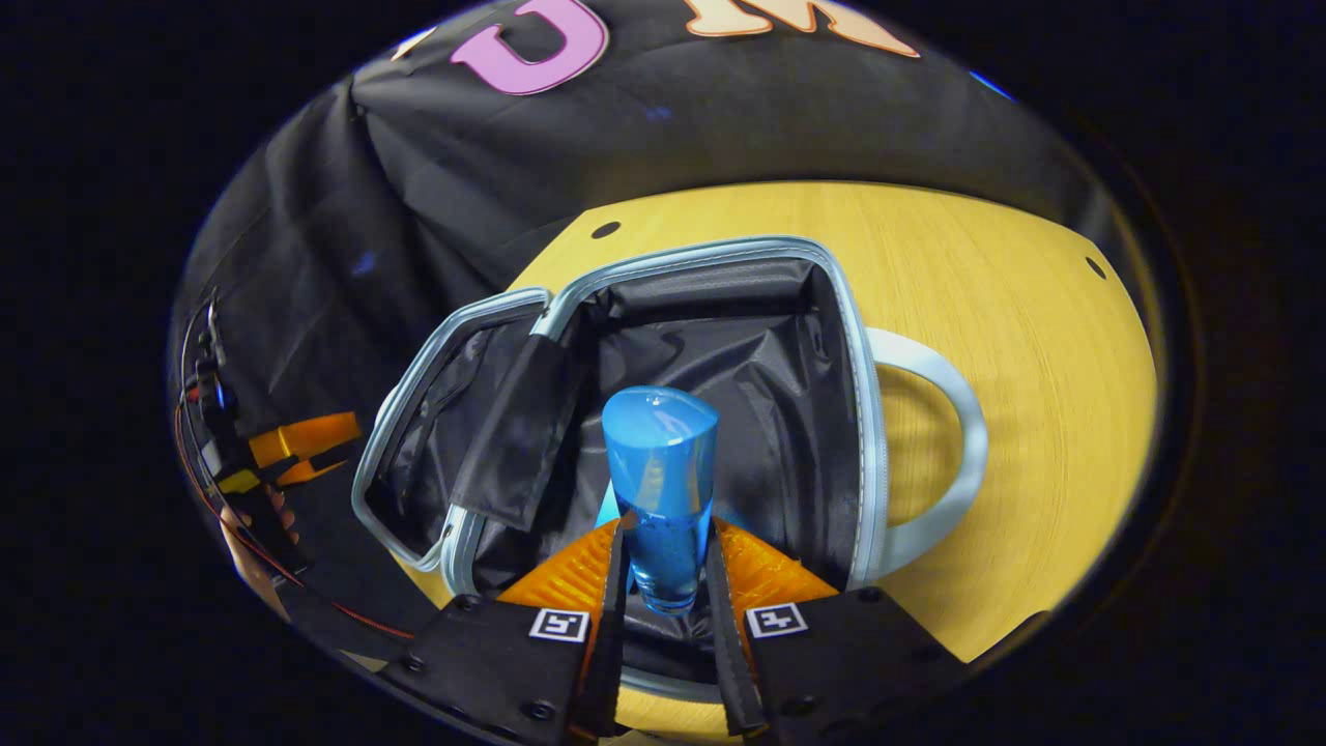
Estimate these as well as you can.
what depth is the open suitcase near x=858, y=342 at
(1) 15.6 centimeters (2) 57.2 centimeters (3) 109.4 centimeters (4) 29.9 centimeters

(1)

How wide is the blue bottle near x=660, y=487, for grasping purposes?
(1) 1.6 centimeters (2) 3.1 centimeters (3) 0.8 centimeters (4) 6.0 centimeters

(2)

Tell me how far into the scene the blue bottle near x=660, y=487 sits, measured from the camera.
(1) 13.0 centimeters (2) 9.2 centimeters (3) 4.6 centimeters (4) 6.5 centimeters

(2)

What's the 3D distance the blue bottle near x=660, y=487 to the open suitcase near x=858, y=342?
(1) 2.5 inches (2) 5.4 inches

(2)

